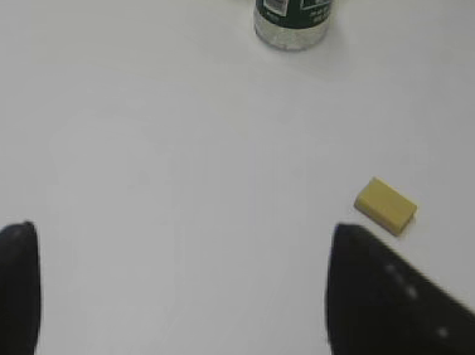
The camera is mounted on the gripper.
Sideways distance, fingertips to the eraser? Around 13.1 centimetres to the right.
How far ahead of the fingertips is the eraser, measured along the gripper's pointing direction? 23.2 centimetres in the pointing direction.
